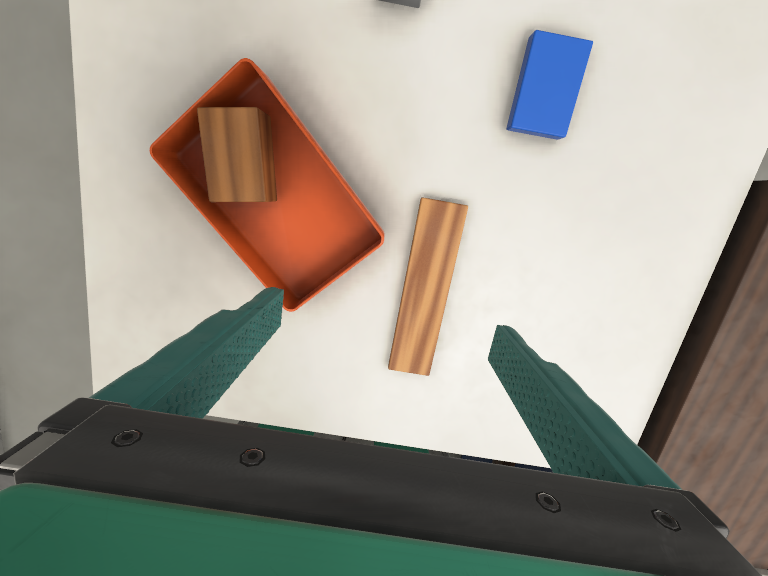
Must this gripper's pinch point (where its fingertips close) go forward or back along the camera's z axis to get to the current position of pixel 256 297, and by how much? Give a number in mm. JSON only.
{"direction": "back", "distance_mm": 26}

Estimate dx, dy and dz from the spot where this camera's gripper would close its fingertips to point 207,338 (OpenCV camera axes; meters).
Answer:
(-0.069, -0.004, -0.079)

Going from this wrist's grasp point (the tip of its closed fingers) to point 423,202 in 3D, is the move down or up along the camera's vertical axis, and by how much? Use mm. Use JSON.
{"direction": "up", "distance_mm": 119}

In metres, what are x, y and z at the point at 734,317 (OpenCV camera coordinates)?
(0.419, 0.035, 0.407)

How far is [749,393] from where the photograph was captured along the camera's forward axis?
1.421 ft

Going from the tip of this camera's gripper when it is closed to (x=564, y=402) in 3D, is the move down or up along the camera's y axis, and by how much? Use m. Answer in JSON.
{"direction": "down", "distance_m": 0.021}

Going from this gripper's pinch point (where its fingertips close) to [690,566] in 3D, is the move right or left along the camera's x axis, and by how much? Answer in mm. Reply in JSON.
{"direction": "right", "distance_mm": 51}

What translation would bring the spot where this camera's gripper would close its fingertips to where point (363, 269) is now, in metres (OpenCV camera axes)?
(-0.028, -0.045, 0.210)

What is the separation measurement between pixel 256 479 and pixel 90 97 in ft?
1.613

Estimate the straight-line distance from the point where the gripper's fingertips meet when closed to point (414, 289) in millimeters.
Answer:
210

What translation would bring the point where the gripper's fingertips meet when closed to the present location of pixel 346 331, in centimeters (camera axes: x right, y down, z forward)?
(-5.1, 3.4, 23.2)

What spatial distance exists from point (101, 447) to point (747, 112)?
58.0 centimetres

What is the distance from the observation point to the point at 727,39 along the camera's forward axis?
0.349 meters

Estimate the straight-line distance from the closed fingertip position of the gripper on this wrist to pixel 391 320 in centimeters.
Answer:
22.8

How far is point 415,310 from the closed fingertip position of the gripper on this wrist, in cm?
21.6

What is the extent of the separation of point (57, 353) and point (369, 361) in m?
1.403

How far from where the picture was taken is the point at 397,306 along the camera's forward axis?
0.429 metres

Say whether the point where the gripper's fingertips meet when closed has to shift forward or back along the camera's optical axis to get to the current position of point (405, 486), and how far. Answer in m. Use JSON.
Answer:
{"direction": "back", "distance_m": 0.142}

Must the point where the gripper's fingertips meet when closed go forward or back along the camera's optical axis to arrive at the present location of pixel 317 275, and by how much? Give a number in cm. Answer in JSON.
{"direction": "forward", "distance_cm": 21.0}

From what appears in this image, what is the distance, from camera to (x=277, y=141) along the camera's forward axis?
0.377m
